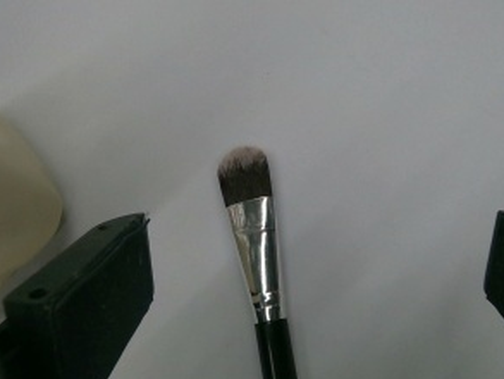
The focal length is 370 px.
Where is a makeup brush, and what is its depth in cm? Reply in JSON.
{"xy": [245, 181], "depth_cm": 14.7}
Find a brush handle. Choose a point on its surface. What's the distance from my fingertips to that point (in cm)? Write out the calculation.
Where the fingertips would meet: pixel (309, 231), depth ≈ 11.4 cm
Brush handle: pixel (272, 331), depth ≈ 13.2 cm
Ahead = object depth − fingertip depth = 13.2 − 11.4 = 1.8 cm
Right of the fingertips ≈ -1.1 cm
Down from the fingertips ≈ 3.7 cm
Straight-line distance = √(ahead² + right² + down²) = √(1.8² + (-1.1)² + 3.7²) = 4.3 cm
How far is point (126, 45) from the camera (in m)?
0.177
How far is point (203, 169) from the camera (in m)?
0.158
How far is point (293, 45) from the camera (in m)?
0.168
